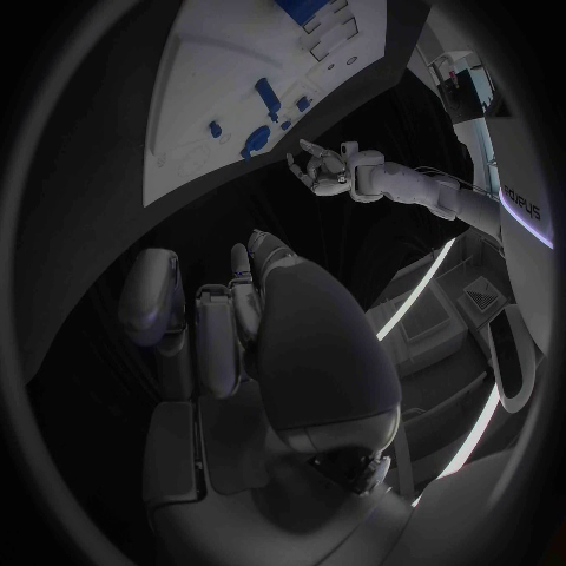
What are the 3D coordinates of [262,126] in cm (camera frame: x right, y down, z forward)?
(-3.4, -25.5, 26.5)

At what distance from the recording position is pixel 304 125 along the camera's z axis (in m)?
0.401

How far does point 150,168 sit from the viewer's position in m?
0.140

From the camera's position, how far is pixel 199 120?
128mm

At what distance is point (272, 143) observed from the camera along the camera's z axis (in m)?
0.382

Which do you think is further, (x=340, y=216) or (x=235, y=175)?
(x=340, y=216)

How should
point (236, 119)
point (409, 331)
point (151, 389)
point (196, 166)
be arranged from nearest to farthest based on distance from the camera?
point (236, 119), point (196, 166), point (151, 389), point (409, 331)

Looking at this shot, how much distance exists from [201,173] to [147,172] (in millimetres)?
136

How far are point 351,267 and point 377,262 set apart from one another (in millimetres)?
252

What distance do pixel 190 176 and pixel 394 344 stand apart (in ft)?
9.040

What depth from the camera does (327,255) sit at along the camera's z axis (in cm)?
85.5

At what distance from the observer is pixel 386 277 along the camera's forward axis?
1.112 meters

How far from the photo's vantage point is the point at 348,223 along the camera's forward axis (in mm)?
824

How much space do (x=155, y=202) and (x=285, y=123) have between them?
12.51 inches

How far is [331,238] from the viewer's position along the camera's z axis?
82.8 cm

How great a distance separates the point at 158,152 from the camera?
0.396 feet

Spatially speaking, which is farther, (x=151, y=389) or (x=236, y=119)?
(x=151, y=389)

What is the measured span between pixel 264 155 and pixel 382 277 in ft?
3.673

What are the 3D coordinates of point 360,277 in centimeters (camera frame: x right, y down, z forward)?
(55.4, -2.6, 99.9)

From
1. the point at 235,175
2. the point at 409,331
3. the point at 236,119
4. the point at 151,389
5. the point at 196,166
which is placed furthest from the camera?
the point at 409,331

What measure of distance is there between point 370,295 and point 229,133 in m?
1.234

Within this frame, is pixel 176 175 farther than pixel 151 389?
No

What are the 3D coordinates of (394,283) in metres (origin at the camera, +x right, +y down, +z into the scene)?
(2.256, 0.017, 2.622)
